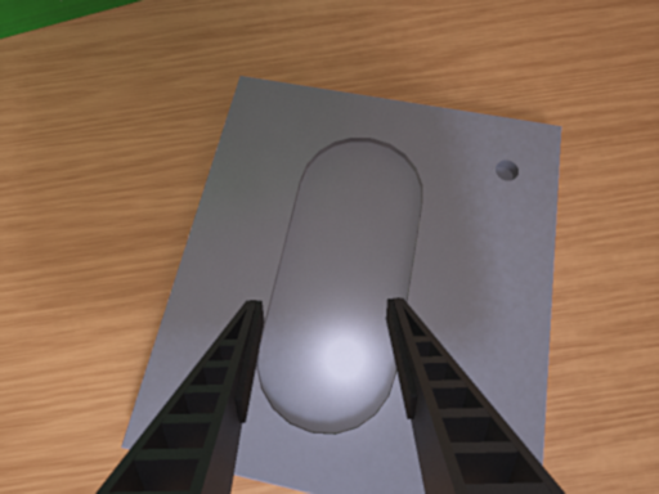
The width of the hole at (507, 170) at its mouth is 8mm.
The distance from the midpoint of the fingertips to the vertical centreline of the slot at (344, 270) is 17mm.
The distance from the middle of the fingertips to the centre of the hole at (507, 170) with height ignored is 83mm.
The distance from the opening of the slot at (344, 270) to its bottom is 3mm.
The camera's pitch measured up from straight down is 17 degrees.
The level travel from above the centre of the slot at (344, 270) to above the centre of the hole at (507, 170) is 69mm.
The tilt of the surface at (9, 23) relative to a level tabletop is 90 degrees.
